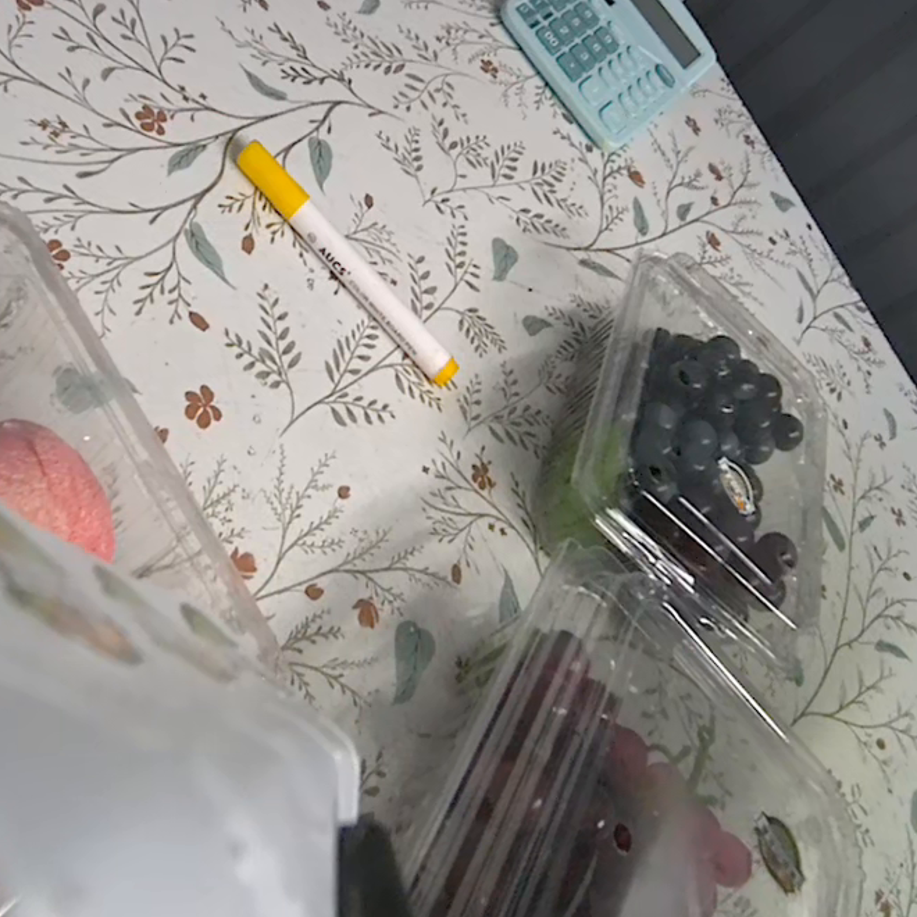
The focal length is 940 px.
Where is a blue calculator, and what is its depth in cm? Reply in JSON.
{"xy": [602, 25], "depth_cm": 65.6}
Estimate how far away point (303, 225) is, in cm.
43.5
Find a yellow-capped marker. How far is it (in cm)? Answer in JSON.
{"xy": [260, 164], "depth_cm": 43.3}
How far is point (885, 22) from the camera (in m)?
0.758
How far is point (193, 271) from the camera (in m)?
0.400
